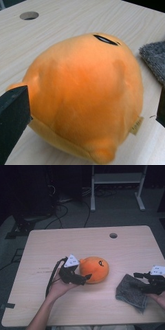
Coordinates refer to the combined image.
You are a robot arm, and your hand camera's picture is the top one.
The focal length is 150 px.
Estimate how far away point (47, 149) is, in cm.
18.1
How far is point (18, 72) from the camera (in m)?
0.26
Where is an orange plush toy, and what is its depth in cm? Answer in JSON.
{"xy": [86, 96], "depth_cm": 11.3}
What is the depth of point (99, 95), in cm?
11.4
